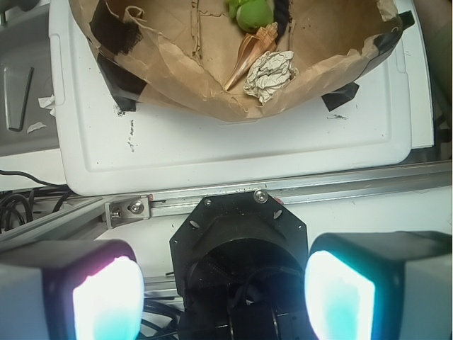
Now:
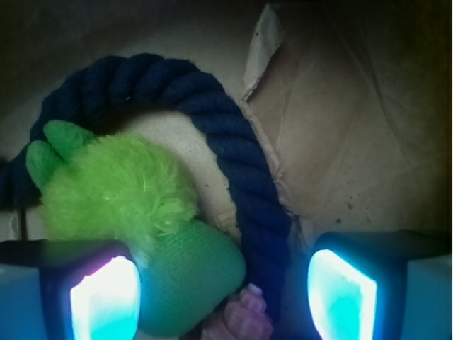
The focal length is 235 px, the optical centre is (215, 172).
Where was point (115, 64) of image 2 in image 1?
out of view
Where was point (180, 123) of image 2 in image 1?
out of view
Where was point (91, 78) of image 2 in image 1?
out of view
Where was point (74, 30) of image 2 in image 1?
out of view
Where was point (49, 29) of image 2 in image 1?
out of view
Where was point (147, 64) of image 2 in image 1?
out of view
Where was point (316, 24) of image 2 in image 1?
out of view
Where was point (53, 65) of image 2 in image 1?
out of view
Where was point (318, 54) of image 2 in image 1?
out of view
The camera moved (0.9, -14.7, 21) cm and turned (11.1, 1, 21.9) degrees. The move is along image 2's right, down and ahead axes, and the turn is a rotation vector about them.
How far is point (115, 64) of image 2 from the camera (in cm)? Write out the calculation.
In image 1: out of view, so can't triangulate
Depth ~ 7.6 cm
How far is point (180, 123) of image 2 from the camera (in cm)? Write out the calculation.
In image 1: out of view, so can't triangulate
Depth ~ 9.3 cm
